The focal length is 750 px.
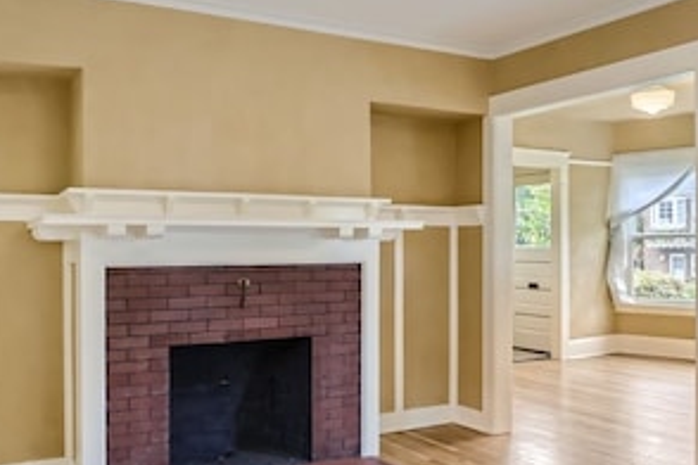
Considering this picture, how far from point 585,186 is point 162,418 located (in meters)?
6.43

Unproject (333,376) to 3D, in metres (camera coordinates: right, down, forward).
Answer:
(-0.09, 0.88, 4.53)

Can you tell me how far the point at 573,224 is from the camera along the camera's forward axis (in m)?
8.76

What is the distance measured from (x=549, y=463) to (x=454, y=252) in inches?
64.4

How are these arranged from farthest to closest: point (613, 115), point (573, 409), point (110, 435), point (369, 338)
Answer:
1. point (613, 115)
2. point (573, 409)
3. point (369, 338)
4. point (110, 435)

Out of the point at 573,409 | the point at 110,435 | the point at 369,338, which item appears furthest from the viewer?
the point at 573,409

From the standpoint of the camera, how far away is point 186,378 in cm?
445

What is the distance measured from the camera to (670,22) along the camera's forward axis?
13.0 ft

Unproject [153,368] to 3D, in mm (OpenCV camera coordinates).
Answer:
(-1039, 727, 3980)

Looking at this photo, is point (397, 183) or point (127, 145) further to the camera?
point (397, 183)

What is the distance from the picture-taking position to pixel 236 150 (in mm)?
4352

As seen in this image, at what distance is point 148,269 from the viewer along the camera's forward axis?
3.98 metres

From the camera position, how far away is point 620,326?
29.3 feet

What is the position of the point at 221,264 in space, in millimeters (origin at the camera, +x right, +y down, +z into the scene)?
(-708, 181, 4186)

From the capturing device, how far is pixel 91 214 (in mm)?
3759

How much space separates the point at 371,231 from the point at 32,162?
1.98 metres

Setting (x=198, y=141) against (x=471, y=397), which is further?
(x=471, y=397)

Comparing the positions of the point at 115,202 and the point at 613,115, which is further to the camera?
the point at 613,115

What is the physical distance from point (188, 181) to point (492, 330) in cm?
235

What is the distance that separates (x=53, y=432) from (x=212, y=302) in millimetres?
1136

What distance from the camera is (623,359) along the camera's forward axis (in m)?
8.46

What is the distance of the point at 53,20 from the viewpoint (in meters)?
3.89

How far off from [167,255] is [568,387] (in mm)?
4349
